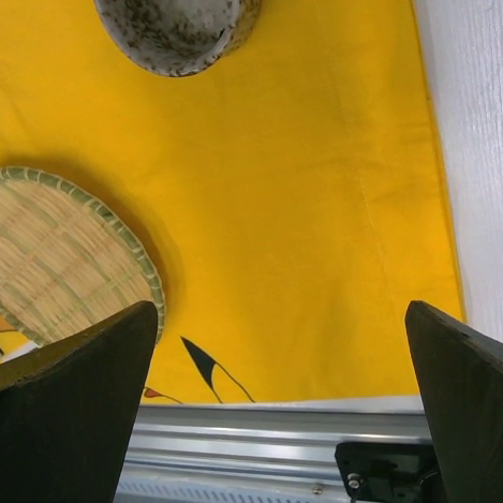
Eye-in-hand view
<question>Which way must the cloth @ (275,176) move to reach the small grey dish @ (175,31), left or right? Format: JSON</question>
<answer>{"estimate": "left"}</answer>
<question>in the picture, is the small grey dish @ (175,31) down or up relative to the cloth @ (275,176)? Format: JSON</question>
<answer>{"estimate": "up"}</answer>
